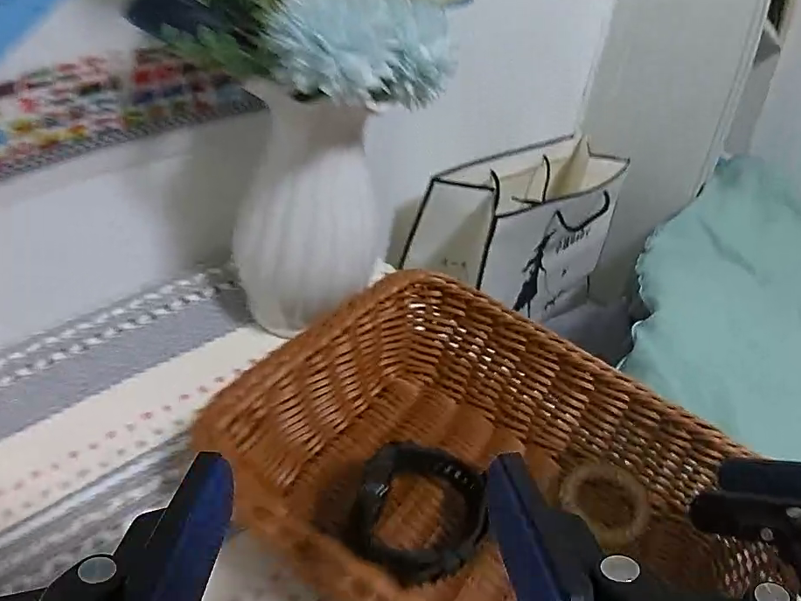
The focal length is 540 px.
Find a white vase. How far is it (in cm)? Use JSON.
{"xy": [310, 222], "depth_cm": 29.5}
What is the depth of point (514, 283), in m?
0.567
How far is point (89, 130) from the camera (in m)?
0.270
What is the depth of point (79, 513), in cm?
24.0
